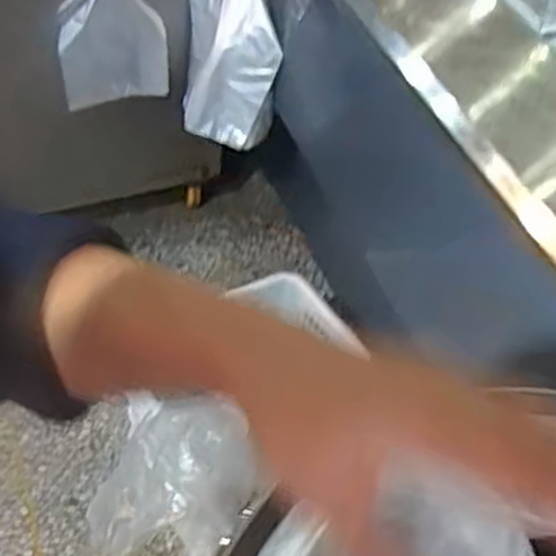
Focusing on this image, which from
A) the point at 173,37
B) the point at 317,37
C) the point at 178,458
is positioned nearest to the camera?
the point at 178,458

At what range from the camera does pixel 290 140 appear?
1.589 m

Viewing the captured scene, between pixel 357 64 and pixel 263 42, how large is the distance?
0.642ft

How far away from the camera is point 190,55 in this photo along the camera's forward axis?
1.552 m

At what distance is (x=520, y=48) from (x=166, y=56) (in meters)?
0.659

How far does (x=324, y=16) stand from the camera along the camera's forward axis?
1.302m

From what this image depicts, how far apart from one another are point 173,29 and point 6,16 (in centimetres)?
30.5

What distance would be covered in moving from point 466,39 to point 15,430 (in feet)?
3.567

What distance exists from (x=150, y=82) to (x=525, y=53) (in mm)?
697

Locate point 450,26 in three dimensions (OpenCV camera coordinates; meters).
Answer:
(0.257, -0.377, 1.249)

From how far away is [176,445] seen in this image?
1.131 metres

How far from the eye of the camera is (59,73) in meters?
1.492

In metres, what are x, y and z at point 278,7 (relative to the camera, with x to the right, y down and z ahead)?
(-0.001, -0.456, 1.386)

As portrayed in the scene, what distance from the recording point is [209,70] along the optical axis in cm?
148.7

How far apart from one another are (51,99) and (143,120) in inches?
7.04

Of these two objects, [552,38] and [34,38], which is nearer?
[552,38]

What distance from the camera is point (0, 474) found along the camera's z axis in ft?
4.919

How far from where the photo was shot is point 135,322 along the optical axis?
325 millimetres

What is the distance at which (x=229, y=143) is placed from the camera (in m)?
1.543

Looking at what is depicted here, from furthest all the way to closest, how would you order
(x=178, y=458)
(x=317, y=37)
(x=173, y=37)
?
(x=173, y=37) > (x=317, y=37) > (x=178, y=458)

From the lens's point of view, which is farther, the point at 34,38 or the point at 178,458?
the point at 34,38

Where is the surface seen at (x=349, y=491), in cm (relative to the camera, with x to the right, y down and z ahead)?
(2.4, 7.3, 27.3)

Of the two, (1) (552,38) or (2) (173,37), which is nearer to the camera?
(1) (552,38)
